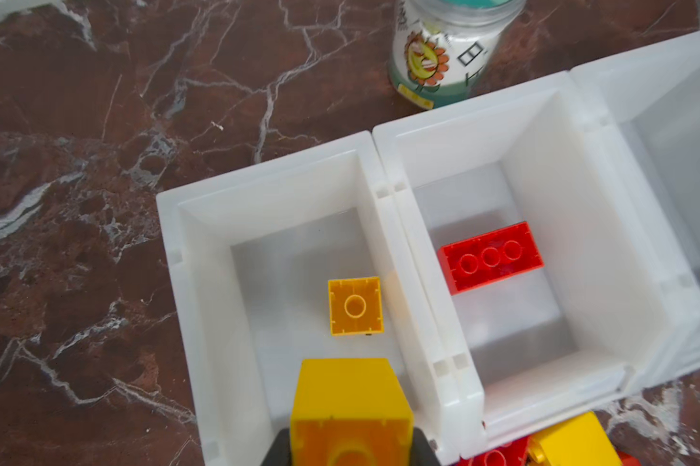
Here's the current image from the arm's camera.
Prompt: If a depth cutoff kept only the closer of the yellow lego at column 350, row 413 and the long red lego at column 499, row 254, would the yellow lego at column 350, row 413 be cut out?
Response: No

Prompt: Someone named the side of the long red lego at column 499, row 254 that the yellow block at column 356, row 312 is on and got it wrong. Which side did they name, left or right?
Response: Right

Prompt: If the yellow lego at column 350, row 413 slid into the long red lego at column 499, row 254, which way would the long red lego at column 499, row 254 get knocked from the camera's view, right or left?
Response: Right

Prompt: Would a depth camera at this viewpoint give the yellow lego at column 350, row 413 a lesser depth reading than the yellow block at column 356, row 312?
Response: Yes

